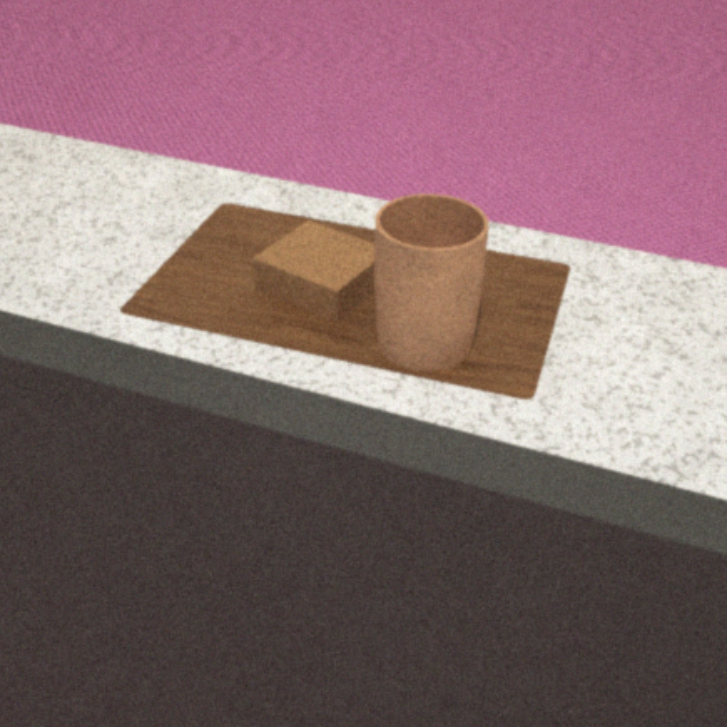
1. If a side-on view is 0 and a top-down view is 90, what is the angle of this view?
about 38°
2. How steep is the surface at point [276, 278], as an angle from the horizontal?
about 89°
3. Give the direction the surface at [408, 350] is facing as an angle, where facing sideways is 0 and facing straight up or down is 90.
about 4°
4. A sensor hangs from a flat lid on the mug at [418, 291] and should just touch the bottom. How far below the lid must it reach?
about 13 centimeters
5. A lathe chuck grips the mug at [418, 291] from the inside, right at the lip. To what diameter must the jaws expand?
about 9 centimeters
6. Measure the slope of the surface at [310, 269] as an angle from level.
about 2°
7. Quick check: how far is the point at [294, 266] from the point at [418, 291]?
about 17 centimeters
